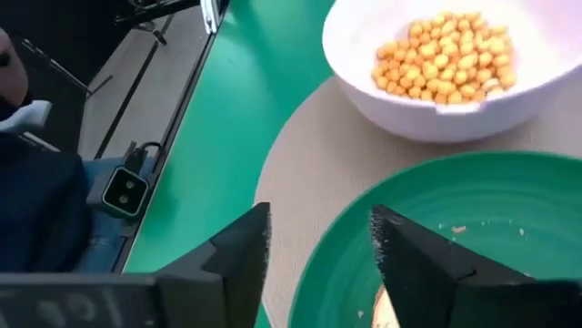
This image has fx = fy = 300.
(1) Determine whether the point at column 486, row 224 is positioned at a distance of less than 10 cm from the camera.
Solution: no
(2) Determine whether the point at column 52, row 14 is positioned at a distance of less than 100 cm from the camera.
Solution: no
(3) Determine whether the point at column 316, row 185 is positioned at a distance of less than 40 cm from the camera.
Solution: yes
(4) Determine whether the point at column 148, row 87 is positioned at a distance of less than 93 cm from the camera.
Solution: no
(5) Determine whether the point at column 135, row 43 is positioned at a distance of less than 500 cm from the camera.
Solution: yes
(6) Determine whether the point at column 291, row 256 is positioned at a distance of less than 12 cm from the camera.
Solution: no
